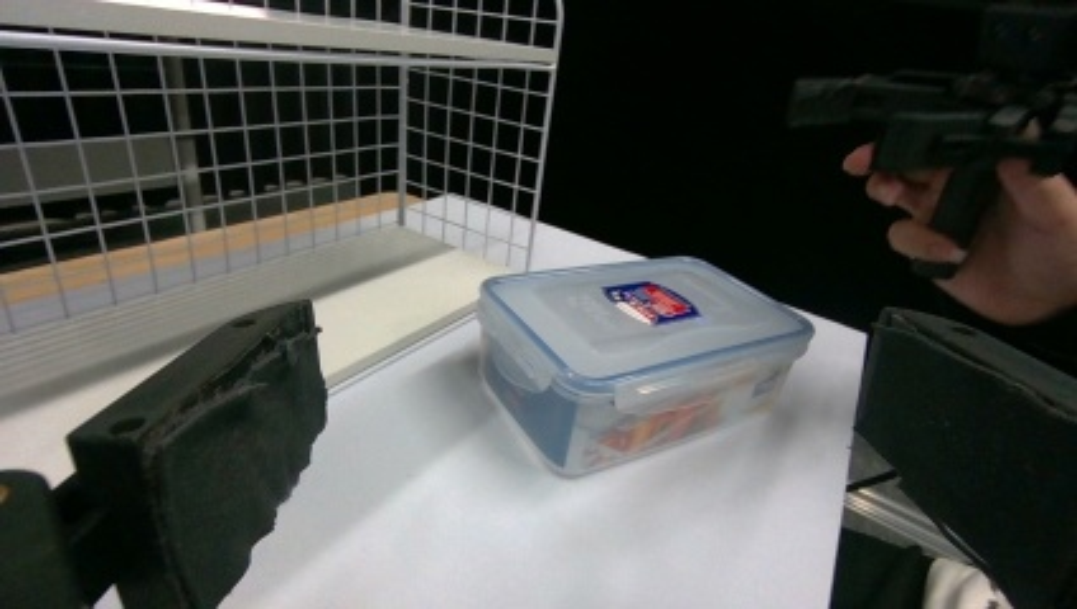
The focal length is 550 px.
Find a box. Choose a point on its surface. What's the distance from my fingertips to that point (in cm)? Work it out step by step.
Where the fingertips would meet: pixel (585, 341), depth ~ 11.4 cm
Box: pixel (641, 356), depth ~ 28.8 cm
Ahead = object depth - fingertip depth = 28.8 - 11.4 = 17.4 cm
Right of the fingertips ~ 4.4 cm
Down from the fingertips ~ 1.9 cm
Distance = sqrt(ahead**2 + right**2 + down**2) = sqrt(17.4**2 + 4.4**2 + 1.9**2) = 18.0 cm
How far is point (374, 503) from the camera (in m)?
0.26
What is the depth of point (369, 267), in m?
0.46
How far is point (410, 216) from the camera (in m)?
0.62
